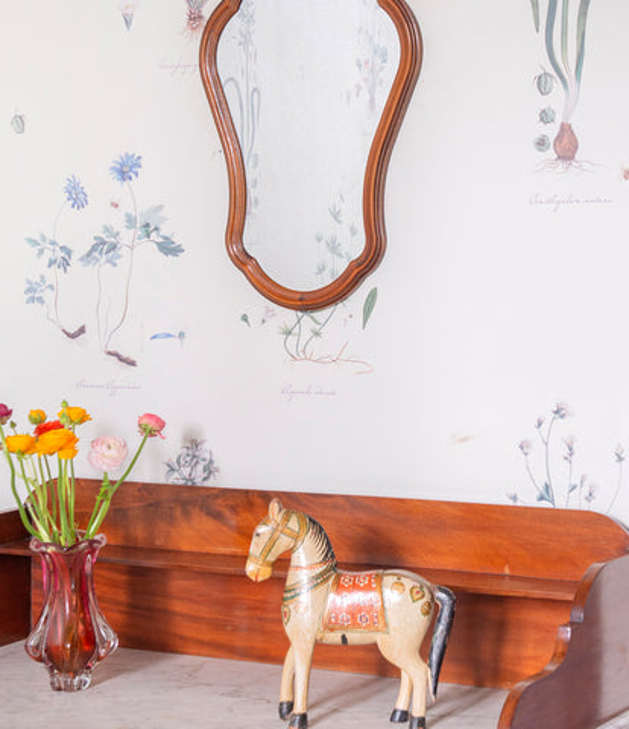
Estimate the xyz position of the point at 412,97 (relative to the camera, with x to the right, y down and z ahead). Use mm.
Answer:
(148, -402, 2126)

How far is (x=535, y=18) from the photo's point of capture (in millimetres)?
2047

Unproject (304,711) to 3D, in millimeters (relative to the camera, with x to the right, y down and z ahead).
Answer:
(-13, 445, 1778)

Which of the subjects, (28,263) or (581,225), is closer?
(581,225)

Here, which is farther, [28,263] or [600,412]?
[28,263]

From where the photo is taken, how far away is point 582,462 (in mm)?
2015

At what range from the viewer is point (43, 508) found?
2.08 m

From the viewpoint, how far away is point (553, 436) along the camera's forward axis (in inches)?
80.2

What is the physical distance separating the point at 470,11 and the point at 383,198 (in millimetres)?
301

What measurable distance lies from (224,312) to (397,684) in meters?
0.66

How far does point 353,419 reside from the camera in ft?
7.15

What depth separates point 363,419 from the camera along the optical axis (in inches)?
85.5

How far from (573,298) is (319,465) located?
480 mm

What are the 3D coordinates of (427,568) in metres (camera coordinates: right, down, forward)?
(0.17, 0.30, 2.07)

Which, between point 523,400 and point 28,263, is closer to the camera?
point 523,400

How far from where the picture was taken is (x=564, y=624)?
1766 millimetres

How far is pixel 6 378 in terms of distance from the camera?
2.45 metres

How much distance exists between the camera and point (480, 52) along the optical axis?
6.82ft

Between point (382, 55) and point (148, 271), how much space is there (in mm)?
529

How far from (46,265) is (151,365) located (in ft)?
0.89

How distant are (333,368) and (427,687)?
0.58 meters
